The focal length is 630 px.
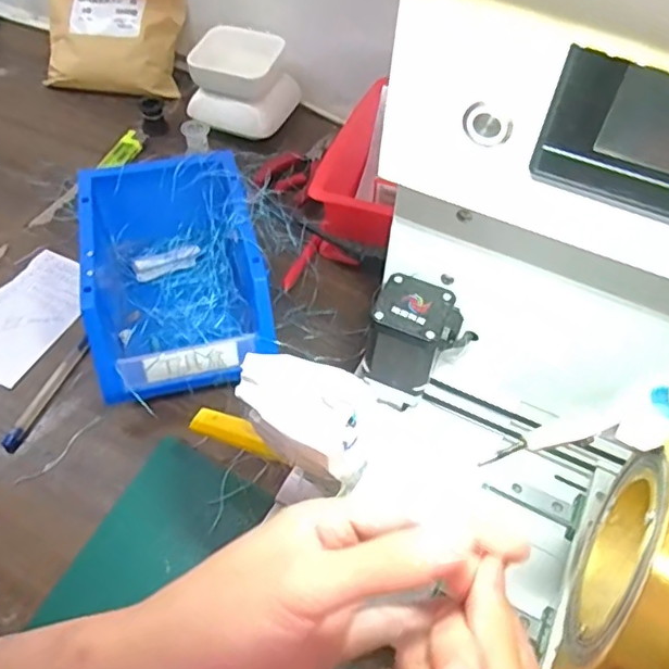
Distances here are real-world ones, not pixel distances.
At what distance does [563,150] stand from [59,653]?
268 mm

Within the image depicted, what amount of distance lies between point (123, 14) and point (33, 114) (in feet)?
0.476

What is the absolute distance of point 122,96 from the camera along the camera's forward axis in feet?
2.224

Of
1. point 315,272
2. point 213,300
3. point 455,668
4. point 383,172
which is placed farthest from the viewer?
point 315,272

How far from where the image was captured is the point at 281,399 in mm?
286

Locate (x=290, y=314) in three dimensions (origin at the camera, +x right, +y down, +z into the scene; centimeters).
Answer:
(-3.5, -1.6, 50.1)

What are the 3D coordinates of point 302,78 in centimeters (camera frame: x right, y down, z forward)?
(-3.5, -27.6, 66.6)

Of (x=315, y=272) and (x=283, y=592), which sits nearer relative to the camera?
(x=283, y=592)

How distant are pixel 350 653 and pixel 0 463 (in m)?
0.269

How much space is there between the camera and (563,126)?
0.774 ft

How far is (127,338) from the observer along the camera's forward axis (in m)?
0.473

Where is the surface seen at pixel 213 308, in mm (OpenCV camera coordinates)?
(-93, -20, 477)

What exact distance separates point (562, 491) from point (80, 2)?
0.669 meters

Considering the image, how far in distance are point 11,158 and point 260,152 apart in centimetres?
25.2

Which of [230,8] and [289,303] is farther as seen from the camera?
[230,8]

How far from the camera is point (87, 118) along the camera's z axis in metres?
0.659

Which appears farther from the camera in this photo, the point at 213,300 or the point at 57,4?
the point at 57,4

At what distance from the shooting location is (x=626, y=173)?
0.789ft

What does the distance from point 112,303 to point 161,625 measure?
0.968ft

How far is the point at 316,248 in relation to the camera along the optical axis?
0.536 m

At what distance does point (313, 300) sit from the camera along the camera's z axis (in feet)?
1.679

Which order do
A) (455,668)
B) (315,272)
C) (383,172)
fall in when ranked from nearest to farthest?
(455,668) < (383,172) < (315,272)

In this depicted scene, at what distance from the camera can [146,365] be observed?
41.5 cm
